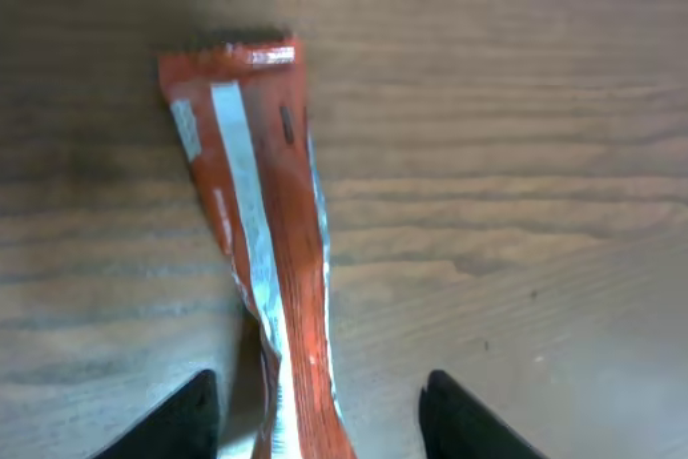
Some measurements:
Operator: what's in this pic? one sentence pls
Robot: A long, narrow reddish-orange packet with a shiny silver stripe lying on a wood-grain surface.
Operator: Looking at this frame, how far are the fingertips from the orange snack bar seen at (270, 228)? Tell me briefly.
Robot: Roughly 67 mm.
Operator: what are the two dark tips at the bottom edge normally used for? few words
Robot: gripping and picking up objects
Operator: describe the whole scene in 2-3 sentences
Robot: A slim reddish-orange wrapper with silver striping lies lengthwise on a brown wood-grain surface and runs off the bottom of the frame. Two dark gripper tips poke in from the bottom, one on either side of it. The image is a bit blurry, with a pale glare toward the lower right.
